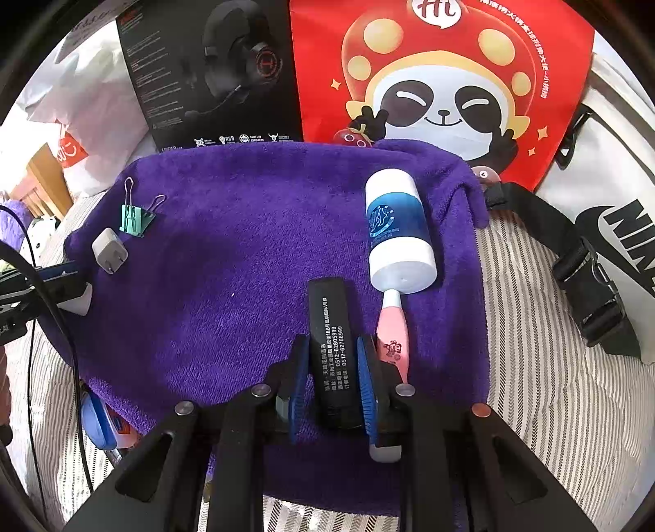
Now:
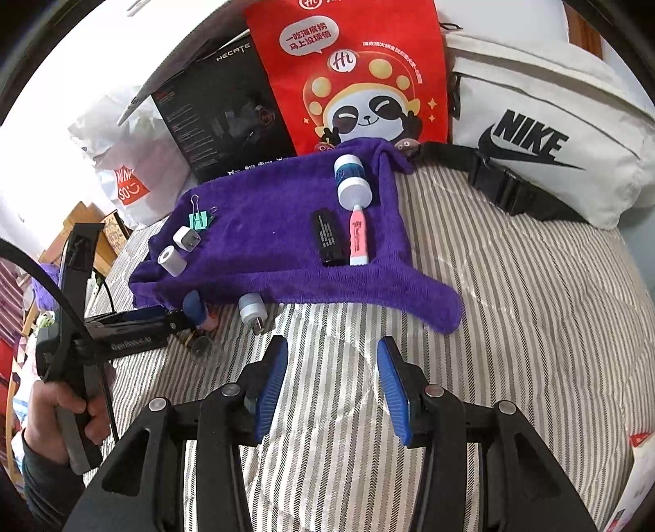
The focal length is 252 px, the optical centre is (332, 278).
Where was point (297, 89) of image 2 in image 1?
[337, 27]
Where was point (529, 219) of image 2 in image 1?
[600, 353]
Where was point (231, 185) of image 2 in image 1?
[190, 166]
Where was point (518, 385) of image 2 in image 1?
out of view
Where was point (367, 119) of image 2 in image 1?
[442, 115]
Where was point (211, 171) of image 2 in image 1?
[173, 134]
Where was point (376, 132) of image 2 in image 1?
[449, 141]
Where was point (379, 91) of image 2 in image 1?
[480, 80]
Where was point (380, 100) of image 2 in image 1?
[475, 95]
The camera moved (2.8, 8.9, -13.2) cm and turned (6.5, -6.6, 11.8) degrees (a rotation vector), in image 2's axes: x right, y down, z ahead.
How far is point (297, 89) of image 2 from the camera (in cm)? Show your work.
Match in image 1: (337, 27)
Lens distortion: too large to triangulate
Estimated depth ~ 25.9 cm
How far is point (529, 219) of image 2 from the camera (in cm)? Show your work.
Match in image 1: (600, 353)
Lens distortion: too large to triangulate
Estimated depth ~ 21.1 cm
